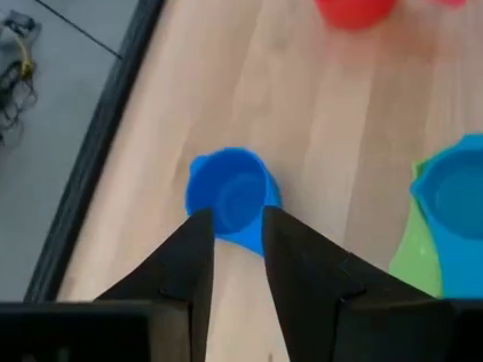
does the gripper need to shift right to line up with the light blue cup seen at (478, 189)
yes
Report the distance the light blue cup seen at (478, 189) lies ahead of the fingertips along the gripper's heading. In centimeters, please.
12.8 cm more.
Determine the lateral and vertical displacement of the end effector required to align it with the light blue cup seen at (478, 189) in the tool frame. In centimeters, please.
Move the gripper 17.0 cm to the right and 4.7 cm down.
